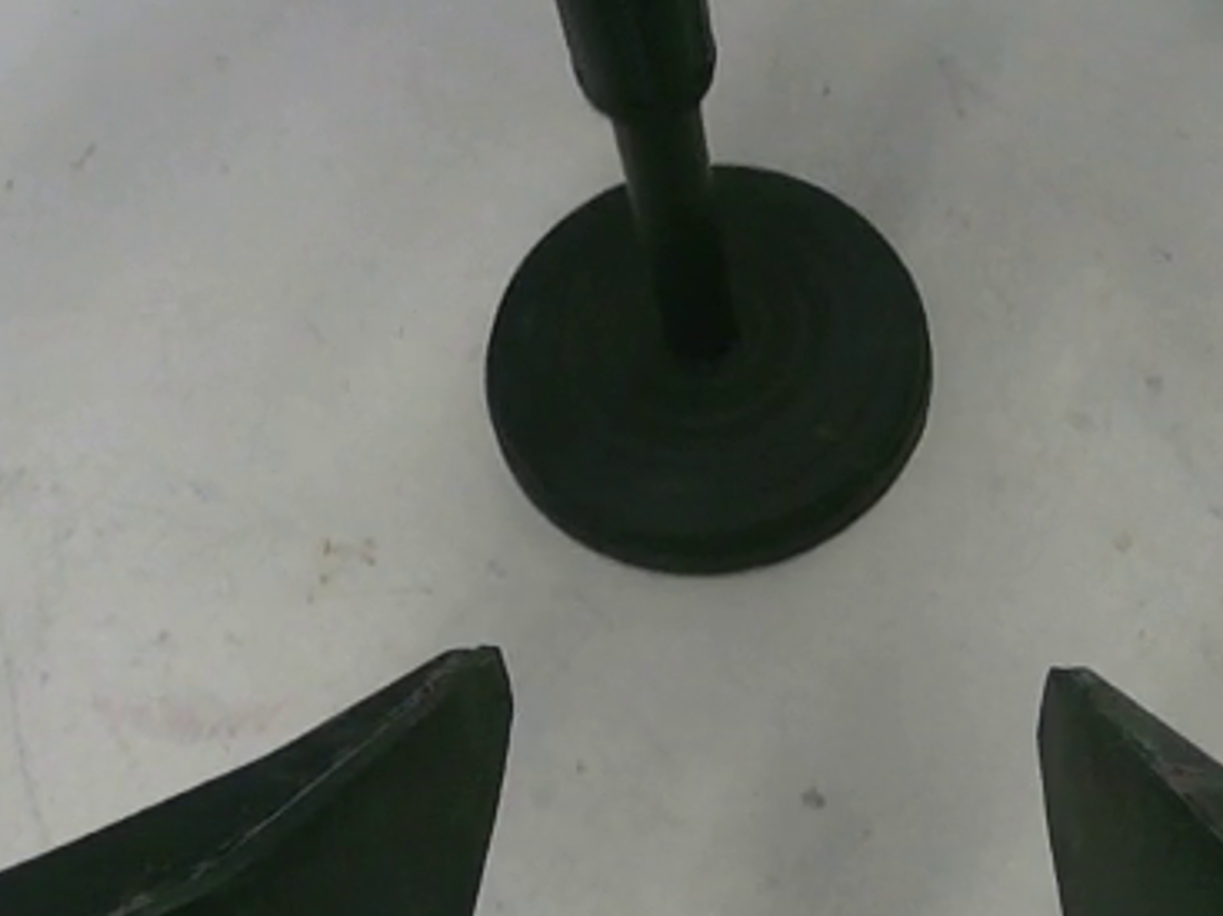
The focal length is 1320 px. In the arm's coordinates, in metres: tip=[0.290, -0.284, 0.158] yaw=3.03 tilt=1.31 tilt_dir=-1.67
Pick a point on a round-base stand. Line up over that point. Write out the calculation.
Round-base stand: pixel (694, 467)
Spot straight below the gripper: (819, 902)
Offset right in the image ≈ -0.030 m
Offset up in the image ≈ 0.098 m
Image right, in the arm's axes = (cos(yaw), sin(yaw)) = (cos(3.03), sin(3.03)) = (-0.994, 0.111)
Image up, in the arm's axes = (-sin(yaw), cos(yaw)) = (-0.111, -0.994)
Move = offset right * image right + offset up * image up = -0.030 * (-0.994, 0.111) + 0.098 * (-0.111, -0.994) = (0.019, -0.101) m
Target = tip + move = (0.290, -0.284) + (0.019, -0.101) = (0.309, -0.385) m
Distance to move = sqrt(0.019^2 + (-0.101)^2) = 0.103 m
Lined up to begin with (within 0.02 m)? 0.103 >= 0.02, so no
